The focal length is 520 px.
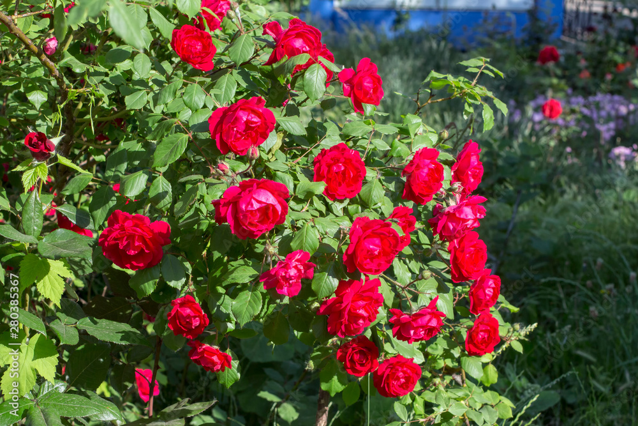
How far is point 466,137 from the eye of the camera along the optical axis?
7.29ft

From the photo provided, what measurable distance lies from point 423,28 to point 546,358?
6832 mm

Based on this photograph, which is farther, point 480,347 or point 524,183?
point 524,183

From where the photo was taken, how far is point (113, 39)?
164 cm

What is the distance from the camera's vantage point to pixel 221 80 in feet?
4.09

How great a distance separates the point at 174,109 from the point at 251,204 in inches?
15.8

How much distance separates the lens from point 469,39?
8.96 m

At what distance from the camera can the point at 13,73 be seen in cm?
151

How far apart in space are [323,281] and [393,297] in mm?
470

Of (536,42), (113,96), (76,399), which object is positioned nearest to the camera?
(76,399)

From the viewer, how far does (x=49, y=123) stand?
1575 mm

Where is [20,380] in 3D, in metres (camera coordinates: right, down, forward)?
(-0.68, 0.38, 1.17)

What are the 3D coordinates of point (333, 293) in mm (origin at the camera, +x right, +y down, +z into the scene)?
(36, 192, 1233)

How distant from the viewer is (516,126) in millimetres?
4727

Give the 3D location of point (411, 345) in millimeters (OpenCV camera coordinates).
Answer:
(269, 385, 1505)

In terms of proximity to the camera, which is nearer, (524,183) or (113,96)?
(113,96)

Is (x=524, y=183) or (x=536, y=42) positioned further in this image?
(x=536, y=42)

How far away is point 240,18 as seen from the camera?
4.54ft

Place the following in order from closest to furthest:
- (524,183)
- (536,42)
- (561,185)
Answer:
1. (524,183)
2. (561,185)
3. (536,42)

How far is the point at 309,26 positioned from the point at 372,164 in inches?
16.5

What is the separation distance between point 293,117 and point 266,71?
0.18 meters

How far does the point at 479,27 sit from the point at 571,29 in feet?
7.01

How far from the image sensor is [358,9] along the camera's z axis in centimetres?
1025
